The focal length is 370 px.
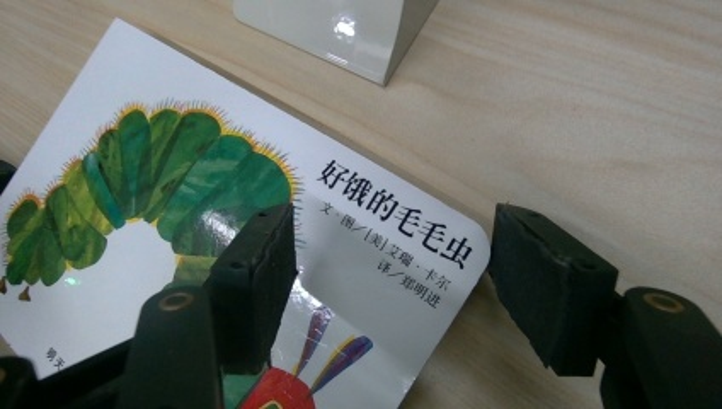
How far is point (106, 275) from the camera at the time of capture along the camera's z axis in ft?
0.508

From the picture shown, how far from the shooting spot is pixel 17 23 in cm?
20.3

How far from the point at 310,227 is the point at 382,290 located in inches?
1.47

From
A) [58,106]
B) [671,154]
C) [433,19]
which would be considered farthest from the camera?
[58,106]

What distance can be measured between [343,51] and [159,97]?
0.087 metres

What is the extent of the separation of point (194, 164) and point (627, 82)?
0.515ft

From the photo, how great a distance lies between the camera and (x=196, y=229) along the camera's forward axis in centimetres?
14.6

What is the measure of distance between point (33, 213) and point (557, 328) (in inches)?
8.58

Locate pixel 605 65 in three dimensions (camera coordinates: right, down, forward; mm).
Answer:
(78, -44, 117)

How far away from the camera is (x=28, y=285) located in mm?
166

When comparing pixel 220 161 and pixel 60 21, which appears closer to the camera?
pixel 220 161

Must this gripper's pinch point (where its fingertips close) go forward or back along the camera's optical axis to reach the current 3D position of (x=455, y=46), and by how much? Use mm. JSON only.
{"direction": "forward", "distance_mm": 19}

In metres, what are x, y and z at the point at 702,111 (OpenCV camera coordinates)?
(0.100, -0.027, 0.108)

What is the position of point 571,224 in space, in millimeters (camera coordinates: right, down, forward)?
(64, 6, 112)

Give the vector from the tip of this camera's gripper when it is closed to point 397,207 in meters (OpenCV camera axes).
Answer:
(0.004, -0.006, 0.012)

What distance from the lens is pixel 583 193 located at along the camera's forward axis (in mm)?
112

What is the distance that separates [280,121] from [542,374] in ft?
0.403

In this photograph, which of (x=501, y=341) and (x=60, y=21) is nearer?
(x=501, y=341)

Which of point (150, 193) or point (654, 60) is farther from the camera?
point (150, 193)

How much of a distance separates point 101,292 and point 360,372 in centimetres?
12.3

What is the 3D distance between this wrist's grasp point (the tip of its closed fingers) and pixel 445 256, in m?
0.020

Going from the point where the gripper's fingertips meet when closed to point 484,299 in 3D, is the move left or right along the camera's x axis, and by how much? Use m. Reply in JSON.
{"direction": "right", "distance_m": 0.030}

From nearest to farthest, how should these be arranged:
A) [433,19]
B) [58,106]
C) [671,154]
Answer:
[671,154], [433,19], [58,106]

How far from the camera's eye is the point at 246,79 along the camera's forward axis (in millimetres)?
154

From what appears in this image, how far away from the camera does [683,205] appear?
0.105 meters

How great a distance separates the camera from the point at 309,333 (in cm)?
10.5

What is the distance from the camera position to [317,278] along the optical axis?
0.110 meters
